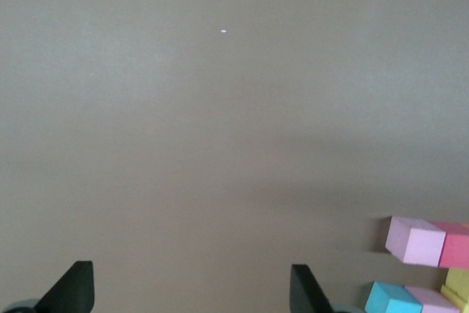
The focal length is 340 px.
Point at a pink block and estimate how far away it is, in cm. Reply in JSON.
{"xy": [415, 241], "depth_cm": 54.7}
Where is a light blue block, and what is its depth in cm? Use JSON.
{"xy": [392, 309], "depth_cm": 57.4}
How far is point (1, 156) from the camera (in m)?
0.594
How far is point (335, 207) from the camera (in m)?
0.602
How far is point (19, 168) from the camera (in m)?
0.597
